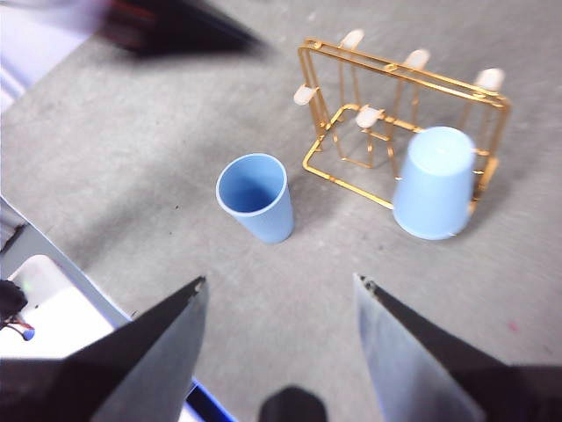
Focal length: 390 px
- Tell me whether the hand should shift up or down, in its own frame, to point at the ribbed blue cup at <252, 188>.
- Down.
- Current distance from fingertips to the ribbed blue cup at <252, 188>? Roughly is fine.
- ~0.39 m.
